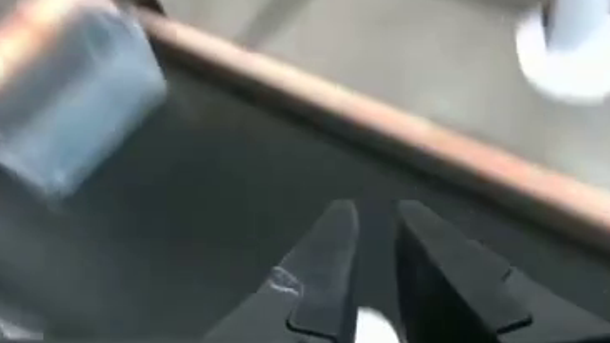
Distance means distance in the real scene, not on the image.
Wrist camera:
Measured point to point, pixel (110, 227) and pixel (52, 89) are 22.6 cm apart.
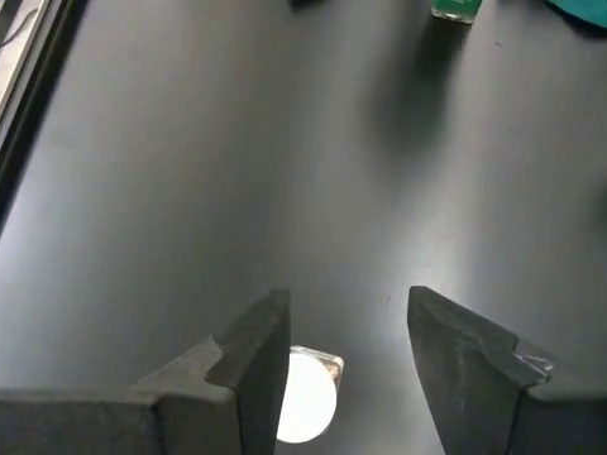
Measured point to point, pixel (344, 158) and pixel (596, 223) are 21.5 cm apart.
